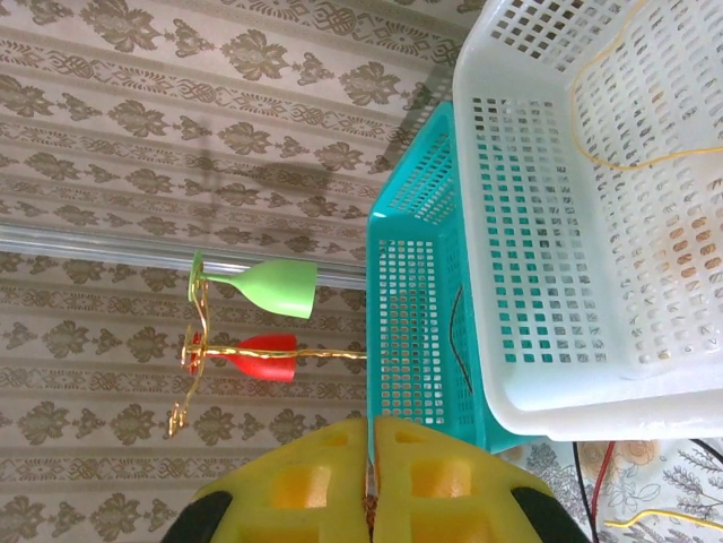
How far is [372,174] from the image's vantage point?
0.69 metres

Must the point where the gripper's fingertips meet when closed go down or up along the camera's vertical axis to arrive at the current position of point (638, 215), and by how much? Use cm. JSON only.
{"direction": "up", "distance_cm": 7.7}

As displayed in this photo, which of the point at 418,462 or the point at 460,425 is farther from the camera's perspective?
the point at 460,425

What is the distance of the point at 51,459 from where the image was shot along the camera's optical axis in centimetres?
70.4

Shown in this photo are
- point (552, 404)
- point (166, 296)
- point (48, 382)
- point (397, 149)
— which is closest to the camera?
point (552, 404)

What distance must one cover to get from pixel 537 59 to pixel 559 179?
0.378 feet

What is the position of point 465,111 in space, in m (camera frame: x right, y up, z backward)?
(0.092, 0.145, -0.400)

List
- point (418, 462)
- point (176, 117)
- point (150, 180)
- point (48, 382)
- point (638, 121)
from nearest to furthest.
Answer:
point (418, 462) → point (638, 121) → point (176, 117) → point (150, 180) → point (48, 382)

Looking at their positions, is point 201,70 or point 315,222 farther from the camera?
point 315,222

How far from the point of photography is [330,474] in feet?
0.23

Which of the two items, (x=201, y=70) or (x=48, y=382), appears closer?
(x=201, y=70)

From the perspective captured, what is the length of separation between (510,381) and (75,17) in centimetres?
53.3

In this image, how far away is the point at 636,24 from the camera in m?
0.34

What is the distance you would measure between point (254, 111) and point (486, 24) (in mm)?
306

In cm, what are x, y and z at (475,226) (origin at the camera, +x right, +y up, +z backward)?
(9.0, 3.6, -36.2)

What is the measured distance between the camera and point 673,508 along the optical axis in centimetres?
28.4

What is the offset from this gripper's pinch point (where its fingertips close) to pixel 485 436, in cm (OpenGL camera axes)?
(8.5, -8.2, -22.2)

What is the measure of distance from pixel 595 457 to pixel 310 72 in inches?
18.88

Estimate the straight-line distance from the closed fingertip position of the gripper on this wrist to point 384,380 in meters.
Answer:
0.48

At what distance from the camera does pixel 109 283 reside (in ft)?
2.74

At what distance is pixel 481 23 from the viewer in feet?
1.26

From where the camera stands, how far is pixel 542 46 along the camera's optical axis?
1.281 feet

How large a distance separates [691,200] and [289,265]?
467mm

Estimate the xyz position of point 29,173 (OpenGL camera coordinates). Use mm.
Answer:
(-512, 149, -666)

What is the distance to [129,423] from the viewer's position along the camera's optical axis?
0.76 m

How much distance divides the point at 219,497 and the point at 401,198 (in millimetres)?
555

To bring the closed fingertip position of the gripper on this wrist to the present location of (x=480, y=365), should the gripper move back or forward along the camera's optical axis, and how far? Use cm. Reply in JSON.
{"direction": "forward", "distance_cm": 23.4}
